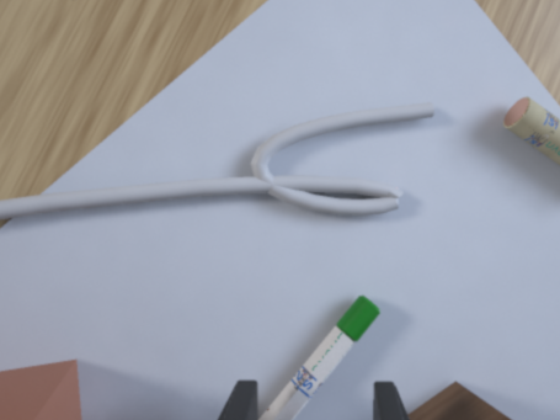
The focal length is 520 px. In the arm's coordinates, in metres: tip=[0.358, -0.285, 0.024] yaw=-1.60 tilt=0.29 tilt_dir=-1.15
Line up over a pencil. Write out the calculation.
Pencil: pixel (314, 372)
Going straight down, the gripper lands at: (305, 401)
Offset right in the picture ~ 0.003 m
Offset up in the picture ~ 0.009 m
Picture right, in the arm's axes = (cos(yaw), sin(yaw)) = (cos(-1.60), sin(-1.60)) = (-0.029, -1.000)
Picture up, in the arm's axes = (-sin(yaw), cos(yaw)) = (1.000, -0.029)
Move = offset right * picture right + offset up * picture up = 0.003 * (-0.029, -1.000) + 0.009 * (1.000, -0.029) = (0.009, -0.003) m
New position = tip + move = (0.358, -0.285) + (0.009, -0.003) = (0.367, -0.288) m
Length of the move = sqrt(0.009**2 + (-0.003)**2) = 0.009 m
Already lined up (within 0.02 m)? 0.009 < 0.02, so yes
